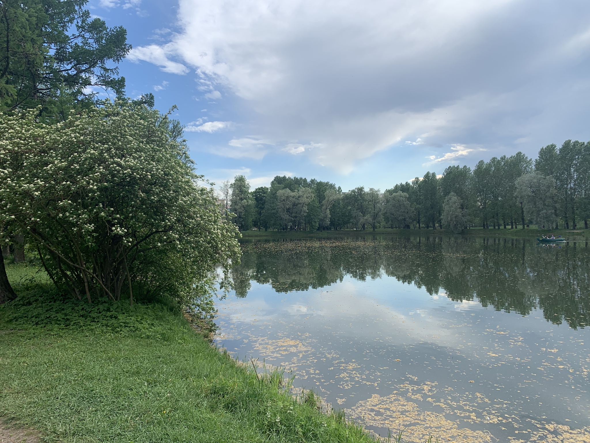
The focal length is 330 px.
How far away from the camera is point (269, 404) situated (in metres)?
5.34

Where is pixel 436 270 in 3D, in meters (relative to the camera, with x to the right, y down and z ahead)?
(10.24, 3.56, 23.77)

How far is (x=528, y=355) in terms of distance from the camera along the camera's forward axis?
930cm

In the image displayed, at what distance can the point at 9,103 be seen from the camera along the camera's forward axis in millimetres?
13656

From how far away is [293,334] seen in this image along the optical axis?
448 inches

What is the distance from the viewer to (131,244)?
9.35 m

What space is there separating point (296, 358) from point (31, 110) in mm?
11101

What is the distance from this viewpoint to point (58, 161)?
794 cm

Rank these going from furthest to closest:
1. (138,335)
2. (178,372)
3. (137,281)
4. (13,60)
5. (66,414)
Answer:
(13,60)
(137,281)
(138,335)
(178,372)
(66,414)

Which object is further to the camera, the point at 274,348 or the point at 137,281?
the point at 137,281

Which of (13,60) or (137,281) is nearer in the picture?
(137,281)

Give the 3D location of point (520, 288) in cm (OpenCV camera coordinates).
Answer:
(1196, 357, 1741)

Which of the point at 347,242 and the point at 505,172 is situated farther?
the point at 505,172

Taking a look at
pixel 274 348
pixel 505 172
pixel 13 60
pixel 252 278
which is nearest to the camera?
pixel 274 348

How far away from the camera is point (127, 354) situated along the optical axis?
6.89 metres

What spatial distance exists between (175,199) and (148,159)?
4.19 ft

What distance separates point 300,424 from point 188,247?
19.6ft

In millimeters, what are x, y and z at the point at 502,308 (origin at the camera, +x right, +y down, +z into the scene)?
(8895, 3710, 14055)

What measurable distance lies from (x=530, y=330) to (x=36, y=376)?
13.8 meters

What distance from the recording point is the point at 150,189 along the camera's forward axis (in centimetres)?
867

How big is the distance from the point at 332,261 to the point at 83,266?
23.6 meters

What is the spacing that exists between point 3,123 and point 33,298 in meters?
5.20

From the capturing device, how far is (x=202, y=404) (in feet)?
17.1
